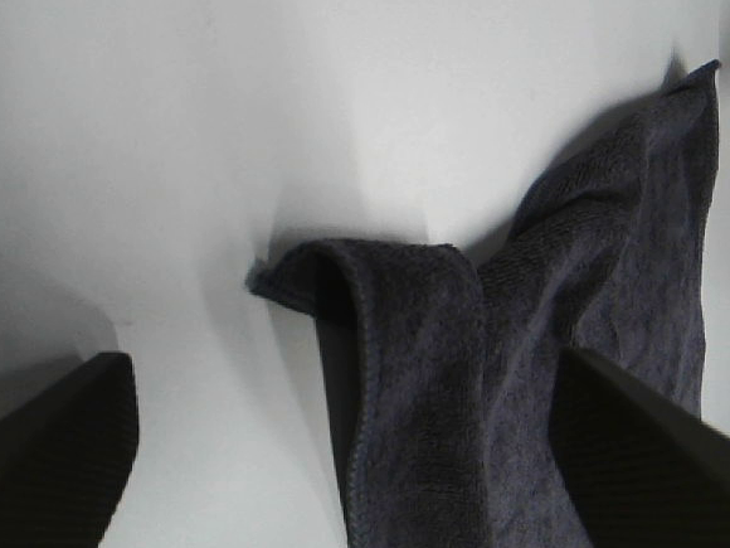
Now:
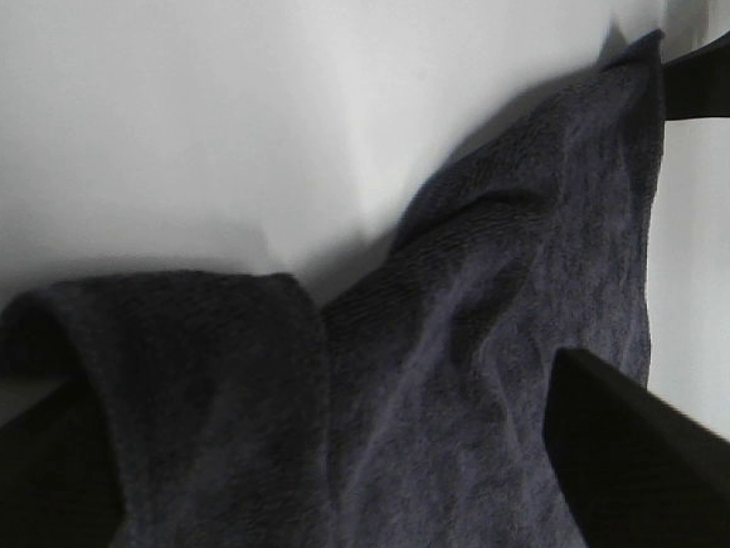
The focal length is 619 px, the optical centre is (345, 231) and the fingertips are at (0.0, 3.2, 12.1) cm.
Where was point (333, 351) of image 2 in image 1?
[485, 304]
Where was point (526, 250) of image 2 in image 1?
[617, 240]
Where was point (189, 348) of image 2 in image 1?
[410, 288]
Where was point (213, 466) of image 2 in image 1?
[408, 385]
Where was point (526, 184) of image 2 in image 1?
[616, 186]
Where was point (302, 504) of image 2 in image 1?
[466, 420]
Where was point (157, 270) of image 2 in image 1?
[370, 237]
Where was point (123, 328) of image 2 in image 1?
[373, 270]
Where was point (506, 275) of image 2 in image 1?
[599, 261]
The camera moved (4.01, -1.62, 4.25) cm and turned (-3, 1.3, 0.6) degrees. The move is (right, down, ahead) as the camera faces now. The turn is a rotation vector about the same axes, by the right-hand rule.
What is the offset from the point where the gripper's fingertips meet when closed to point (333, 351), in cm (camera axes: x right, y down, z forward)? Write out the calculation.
Match in image 1: (485, 304)
Lens distortion: small
Without the rotation = (485, 304) rotated by (3, -1.3, -0.6) degrees = (470, 270)
Shift in x = 470 − 333 = 137 px
Pixels from centre = 470 − 345 = 125 px
Depth = (focal length × move right − pixels from centre × move ahead) / shift = (619 × 4.01 − 125 × 4.25) / 137 = (2482.19 − 531.25) / 137 = 1950.94 / 137 = 14.2 cm
Right of the camera = (x − centre x) × depth / focal length = (333 − 345) × 14.2 / 619 = -0.3 cm
Down from the camera = (y − centre y) × depth / focal length = (351 − 231) × 14.2 / 619 = 2.8 cm
Offset = (right, down, depth) − fingertips = (-0.3, 2.8, 14.2) − (0.0, 3.2, 12.1) = (-0.3, -0.4, 2.1) cm
Between the fingers? no
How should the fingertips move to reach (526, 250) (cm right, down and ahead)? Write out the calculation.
Match in image 1: (617, 240)
Lens distortion: small
Without the rotation = (617, 240) rotated by (3, -1.3, -0.6) degrees = (601, 205)
Shift in x = 601 − 526 = 75 px
Pixels from centre = 601 − 345 = 256 px
Depth = (focal length × move right − pixels from centre × move ahead) / shift = (619 × 4.01 − 256 × 4.25) / 75 = (2482.19 − 1088) / 75 = 1394.19 / 75 = 18.6 cm
Right of the camera = (x − centre x) × depth / focal length = (526 − 345) × 18.6 / 619 = 5.4 cm
Down from the camera = (y − centre y) × depth / focal length = (250 − 231) × 18.6 / 619 = 0.6 cm
Offset = (right, down, depth) − fingertips = (5.4, 0.6, 18.6) − (0.0, 3.2, 12.1) = (5.4, -2.6, 6.5) cm
Between the fingers? no
